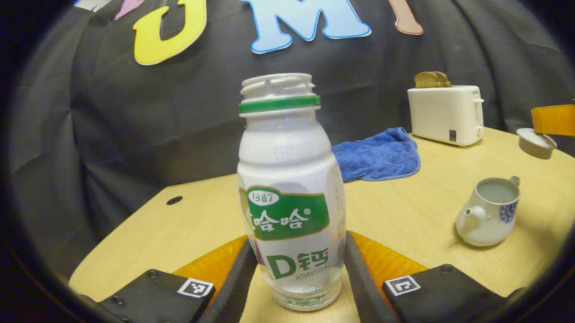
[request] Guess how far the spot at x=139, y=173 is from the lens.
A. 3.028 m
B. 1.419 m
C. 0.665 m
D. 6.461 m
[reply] C
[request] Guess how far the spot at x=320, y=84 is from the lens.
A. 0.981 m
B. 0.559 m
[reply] B
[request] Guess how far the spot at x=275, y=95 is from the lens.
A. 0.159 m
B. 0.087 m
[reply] B
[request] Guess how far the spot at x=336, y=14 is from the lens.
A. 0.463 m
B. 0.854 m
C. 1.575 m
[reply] A
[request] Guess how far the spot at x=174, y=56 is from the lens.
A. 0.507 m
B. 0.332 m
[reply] A
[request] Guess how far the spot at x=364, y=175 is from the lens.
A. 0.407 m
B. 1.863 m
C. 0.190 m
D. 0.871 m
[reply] A
